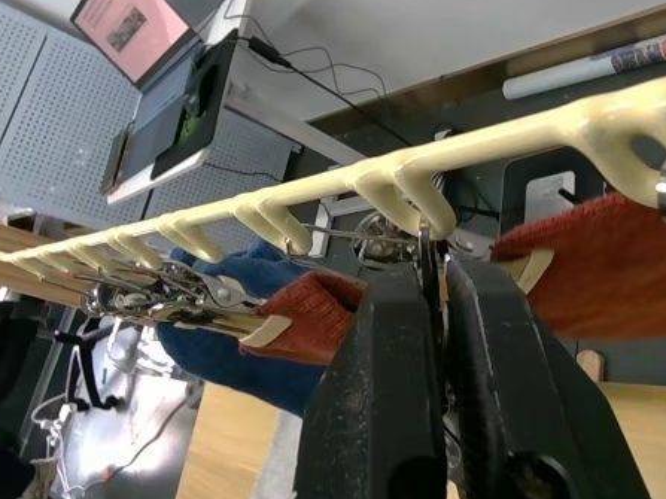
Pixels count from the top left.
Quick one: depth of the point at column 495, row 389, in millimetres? 65
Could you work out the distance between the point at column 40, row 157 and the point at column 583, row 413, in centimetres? 164.2
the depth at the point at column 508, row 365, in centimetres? 6.7
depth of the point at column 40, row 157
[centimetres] 149.8
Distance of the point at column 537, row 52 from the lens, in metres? 1.154
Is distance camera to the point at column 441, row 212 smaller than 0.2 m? Yes
